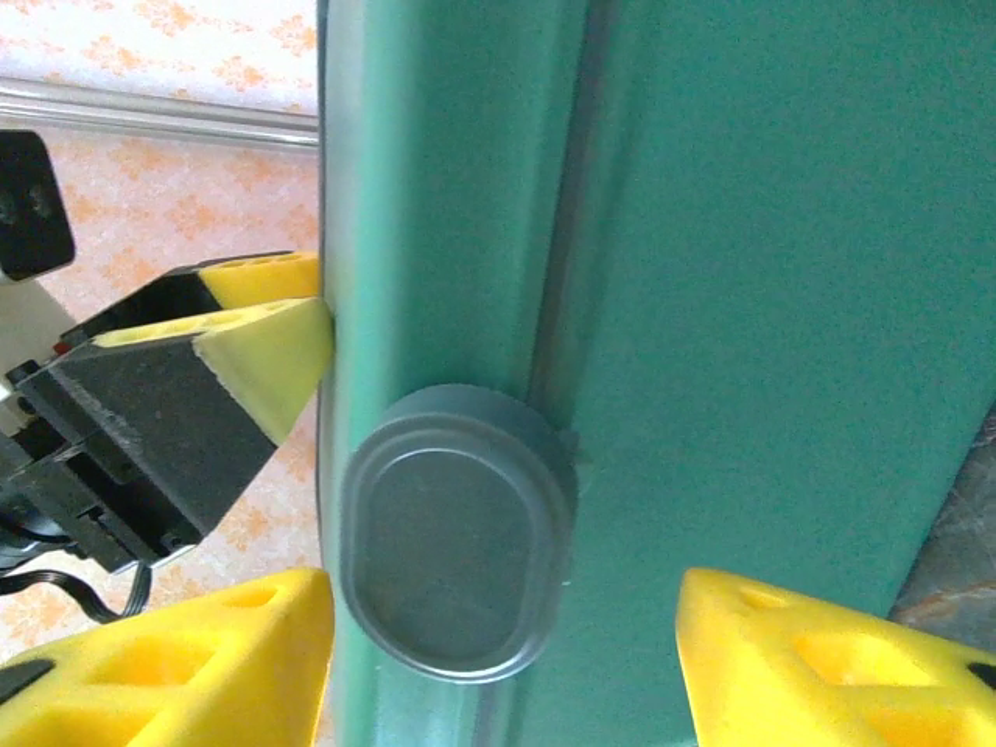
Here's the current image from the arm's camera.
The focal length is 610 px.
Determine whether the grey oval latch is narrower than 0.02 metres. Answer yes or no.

no

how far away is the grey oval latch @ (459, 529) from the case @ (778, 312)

Best guess: 0.070 metres.

